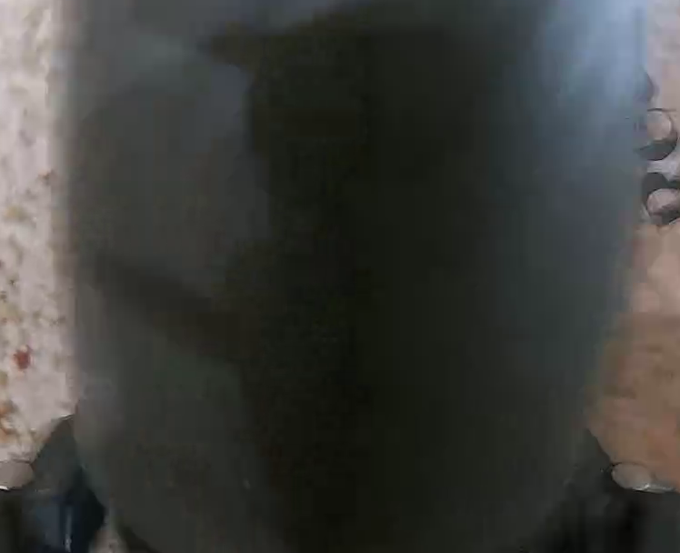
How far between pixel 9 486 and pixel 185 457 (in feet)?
0.112

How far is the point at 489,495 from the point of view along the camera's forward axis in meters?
0.076

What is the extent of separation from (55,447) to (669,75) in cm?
19.8

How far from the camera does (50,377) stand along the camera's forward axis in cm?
16.7

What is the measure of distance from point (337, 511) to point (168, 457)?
2.5 centimetres

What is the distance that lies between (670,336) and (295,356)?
16.0 cm

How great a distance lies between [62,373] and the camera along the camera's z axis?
0.547ft

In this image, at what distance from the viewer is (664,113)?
0.155 metres

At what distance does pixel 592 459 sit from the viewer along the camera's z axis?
0.290 feet

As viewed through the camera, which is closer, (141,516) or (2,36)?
(141,516)

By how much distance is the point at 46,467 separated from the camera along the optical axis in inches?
3.25

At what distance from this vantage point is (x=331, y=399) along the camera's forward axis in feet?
0.229

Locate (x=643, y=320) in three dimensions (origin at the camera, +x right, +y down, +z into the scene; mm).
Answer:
(103, 17, 170)

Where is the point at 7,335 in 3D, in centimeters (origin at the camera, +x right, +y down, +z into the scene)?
(-11.1, 2.2, 16.3)

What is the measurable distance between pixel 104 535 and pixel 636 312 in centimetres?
16.7

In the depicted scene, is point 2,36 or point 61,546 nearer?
point 61,546

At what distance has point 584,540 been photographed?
7.4 cm

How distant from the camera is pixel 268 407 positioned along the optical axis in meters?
0.070

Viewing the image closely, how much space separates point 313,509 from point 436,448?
18 mm

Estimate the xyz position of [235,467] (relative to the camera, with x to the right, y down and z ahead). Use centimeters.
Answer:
(-1.4, 2.6, 7.0)
